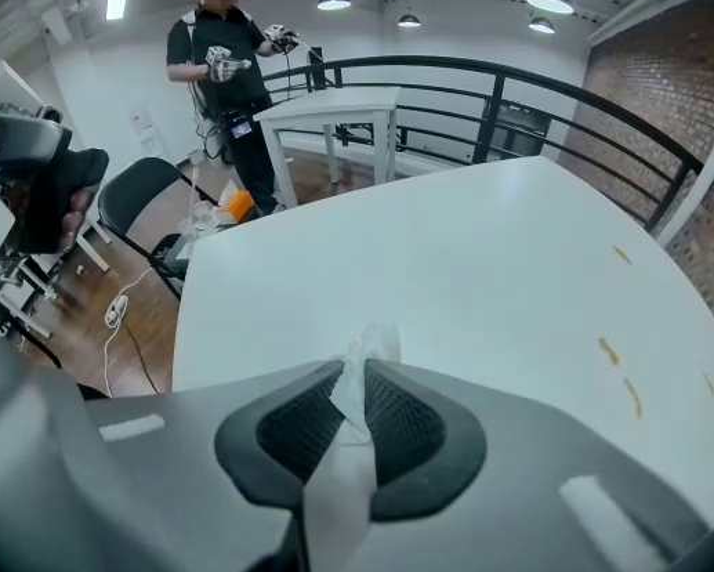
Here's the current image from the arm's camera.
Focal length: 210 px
Question: Check whether the distance from the camera to pixel (535,325) is below 30 cm.
(A) Yes
(B) No
Answer: (A)

Question: Please tell me the depth of pixel (417,279) as seen from the camera.
(A) 15 cm
(B) 27 cm
(C) 8 cm
Answer: (A)

Question: how much further back is pixel (185,245) compared to pixel (344,438)
(A) 59 cm
(B) 16 cm
(C) 8 cm
(D) 30 cm
Answer: (A)

Question: From the camera, how far is pixel (292,307)?
(A) 14 cm
(B) 9 cm
Answer: (A)

Question: What depth would a depth sensor at the camera report for pixel (211,285)?
(A) 11 cm
(B) 22 cm
(C) 8 cm
(D) 16 cm
Answer: (D)

Question: In this picture, how far from the camera is pixel (493,199)?
(A) 20 cm
(B) 38 cm
Answer: (A)

Question: Length of the straight line joining pixel (185,245) and pixel (535,325)?
(A) 209 cm
(B) 50 cm
(C) 102 cm
Answer: (C)

Question: From pixel (344,438), how far is pixel (292,307)?
(A) 9 cm
(B) 5 cm
Answer: (A)

